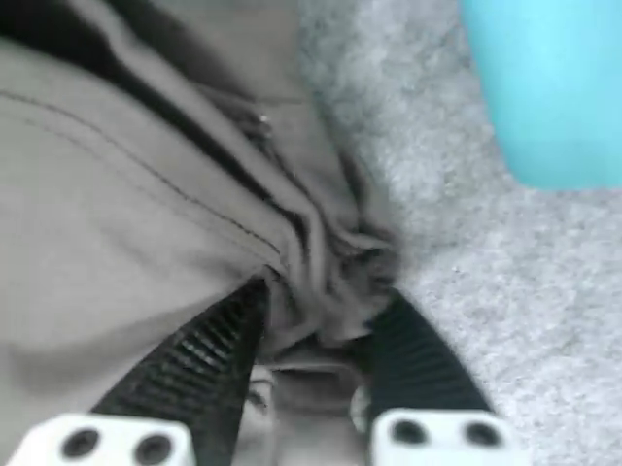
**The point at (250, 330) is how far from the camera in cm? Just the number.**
11.1

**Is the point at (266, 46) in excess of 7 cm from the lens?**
Yes.

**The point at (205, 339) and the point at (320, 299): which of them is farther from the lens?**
point at (320, 299)

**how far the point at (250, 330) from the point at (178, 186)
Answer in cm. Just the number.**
4.7

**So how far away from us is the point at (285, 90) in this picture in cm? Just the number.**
11.6

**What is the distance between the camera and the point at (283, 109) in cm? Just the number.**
11.8

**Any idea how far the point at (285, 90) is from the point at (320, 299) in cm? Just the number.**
5.7

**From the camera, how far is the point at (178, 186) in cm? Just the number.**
12.6

